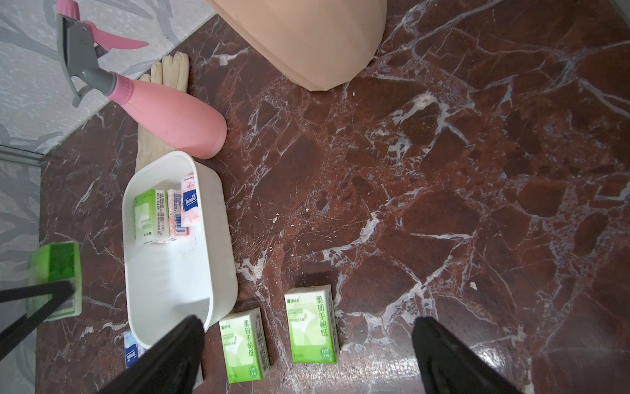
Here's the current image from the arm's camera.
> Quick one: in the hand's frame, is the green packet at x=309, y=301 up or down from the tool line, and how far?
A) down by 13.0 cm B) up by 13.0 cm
A
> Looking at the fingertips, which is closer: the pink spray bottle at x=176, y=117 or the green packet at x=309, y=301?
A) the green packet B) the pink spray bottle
A
